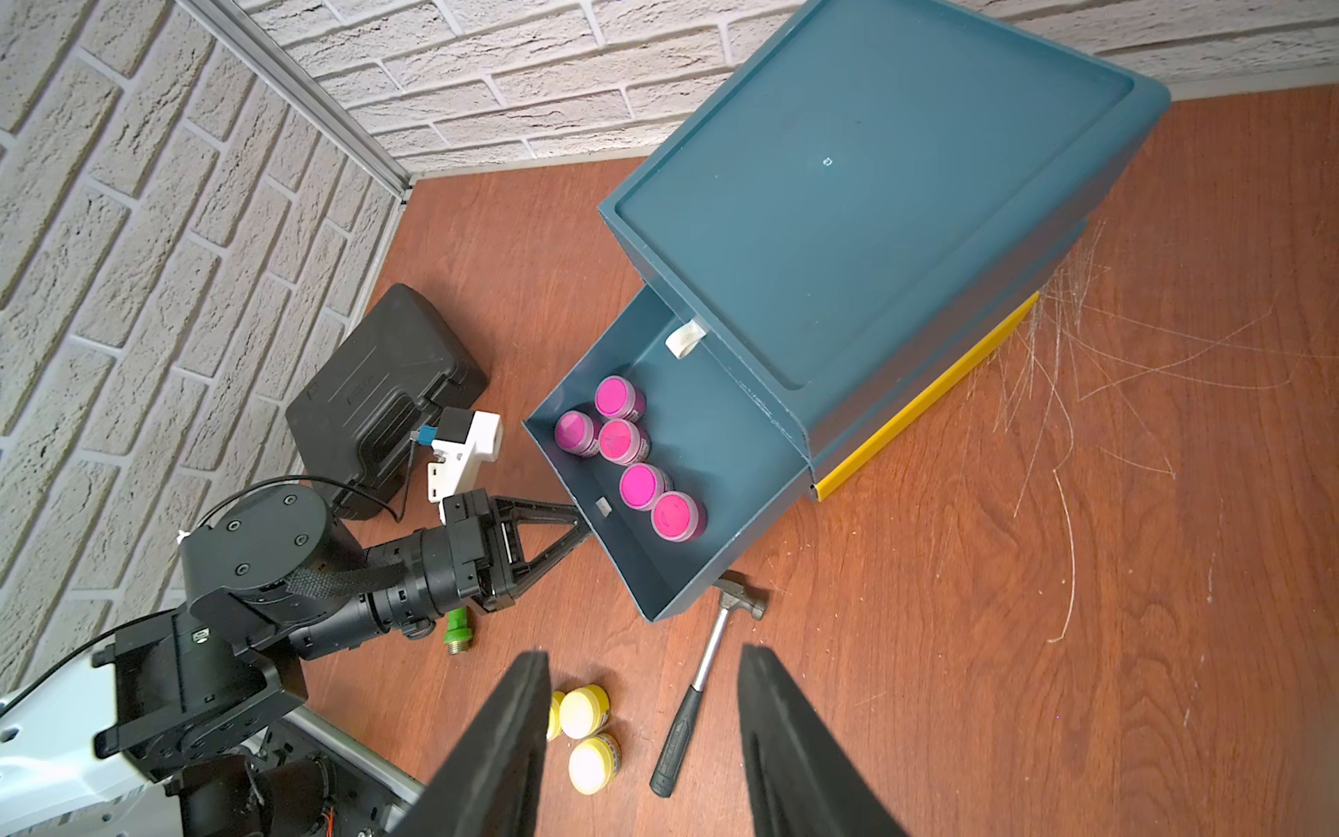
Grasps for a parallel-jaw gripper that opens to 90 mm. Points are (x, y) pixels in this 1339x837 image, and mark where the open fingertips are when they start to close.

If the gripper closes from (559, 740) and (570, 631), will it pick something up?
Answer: No

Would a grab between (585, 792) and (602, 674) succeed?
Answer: Yes

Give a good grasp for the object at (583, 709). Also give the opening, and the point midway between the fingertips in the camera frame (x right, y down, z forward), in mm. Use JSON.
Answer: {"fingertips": [[570, 741], [621, 723]], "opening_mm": 52, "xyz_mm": [-43, 260, 407]}

